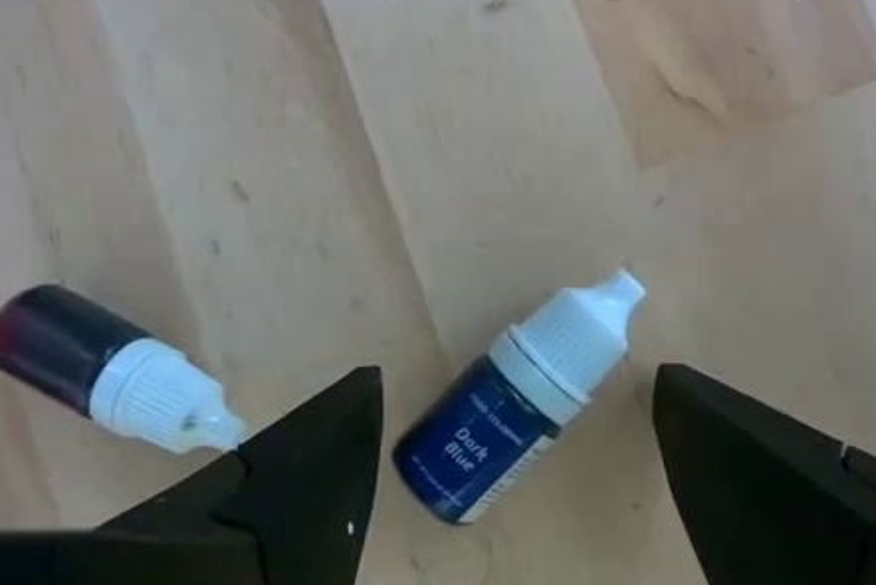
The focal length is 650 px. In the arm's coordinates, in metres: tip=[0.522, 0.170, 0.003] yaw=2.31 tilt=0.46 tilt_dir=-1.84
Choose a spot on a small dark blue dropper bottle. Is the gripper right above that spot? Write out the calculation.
Small dark blue dropper bottle: pixel (506, 411)
Going straight down, the gripper lands at: (533, 401)
Offset right in the image ≈ -0.001 m
Offset up in the image ≈ 0.000 m
Image right, in the arm's axes = (cos(yaw), sin(yaw)) = (cos(2.31), sin(2.31)) = (-0.674, 0.739)
Image up, in the arm's axes = (-sin(yaw), cos(yaw)) = (-0.739, -0.674)
Move = offset right · image right + offset up · image up = -0.001 · (-0.674, 0.739) + 0.000 · (-0.739, -0.674) = (0.001, -0.001) m
Target = tip + move = (0.522, 0.170) + (0.001, -0.001) = (0.523, 0.169) m
Distance to move = √(0.001² + (-0.001)²) = 0.001 m
Lined up (within 0.02 m)? 0.001 < 0.02, so yes
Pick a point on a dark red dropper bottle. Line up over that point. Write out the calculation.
Dark red dropper bottle: pixel (102, 359)
Going straight down, the gripper lands at: (533, 401)
Offset right in the image ≈ -0.075 m
Offset up in the image ≈ 0.006 m
Image right, in the arm's axes = (cos(yaw), sin(yaw)) = (cos(2.31), sin(2.31)) = (-0.674, 0.739)
Image up, in the arm's axes = (-sin(yaw), cos(yaw)) = (-0.739, -0.674)
Move = offset right · image right + offset up · image up = -0.075 · (-0.674, 0.739) + 0.006 · (-0.739, -0.674) = (0.046, -0.059) m
Target = tip + move = (0.522, 0.170) + (0.046, -0.059) = (0.568, 0.111) m
Distance to move = √(0.046² + (-0.059)²) = 0.075 m
Lined up already (within 0.02 m)? 0.075 ≥ 0.02, so no
